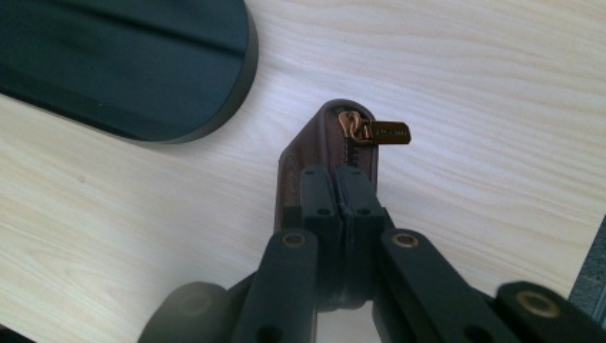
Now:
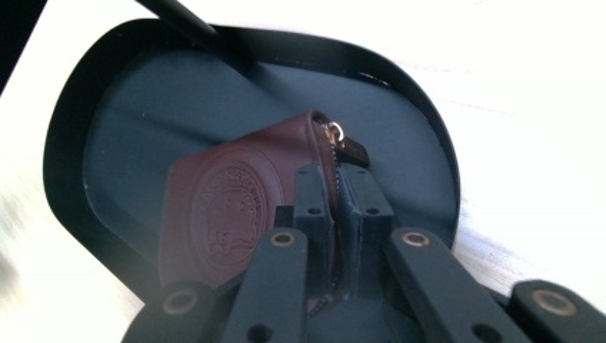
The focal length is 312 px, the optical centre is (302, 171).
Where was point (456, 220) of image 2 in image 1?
[257, 55]
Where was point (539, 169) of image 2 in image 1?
[293, 27]
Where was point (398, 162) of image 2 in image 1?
[228, 24]
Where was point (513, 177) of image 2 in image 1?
[283, 32]
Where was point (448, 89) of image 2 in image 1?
out of view
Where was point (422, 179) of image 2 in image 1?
[241, 34]
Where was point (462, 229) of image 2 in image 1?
[260, 59]
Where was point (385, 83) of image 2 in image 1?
out of view
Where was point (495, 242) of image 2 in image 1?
[274, 64]
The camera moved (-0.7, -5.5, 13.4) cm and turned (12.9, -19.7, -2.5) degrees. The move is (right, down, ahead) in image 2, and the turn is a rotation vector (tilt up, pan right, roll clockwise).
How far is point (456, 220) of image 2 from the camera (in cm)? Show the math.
In image 1: (257, 55)
Lens distortion: small
Corrected for the turn = (257, 55) rotated by (-12.9, 19.7, 2.5) degrees = (369, 130)
Shift in y = 130 − 220 = -90 px
Pixels from centre = 130 − 171 = -41 px
Depth = (focal length × move down − pixels from centre × move ahead) / shift = (312 × (-5.5) − (-41) × 13.4) / (-90) = (-1716 − (-549.4)) / (-90) = -1166.6 / (-90) = 13.0 cm
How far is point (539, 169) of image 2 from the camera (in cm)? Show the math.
In image 1: (293, 27)
Lens distortion: small
Corrected for the turn = (293, 27) rotated by (-12.9, 19.7, 2.5) degrees = (405, 103)
Shift in x = 405 − 539 = -134 px
Pixels from centre = 405 − 302 = 103 px
Depth = (focal length × move right − pixels from centre × move ahead) / shift = (312 × (-0.7) − 103 × 13.4) / (-134) = (-218.4 − 1380.2) / (-134) = -1598.6 / (-134) = 11.9 cm
